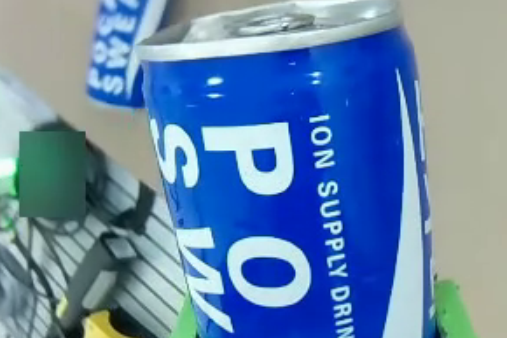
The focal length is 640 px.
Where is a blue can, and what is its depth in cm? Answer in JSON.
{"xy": [285, 109], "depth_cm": 9.2}
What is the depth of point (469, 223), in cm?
34.0
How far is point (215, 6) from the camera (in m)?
0.441
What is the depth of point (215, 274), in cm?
10.4
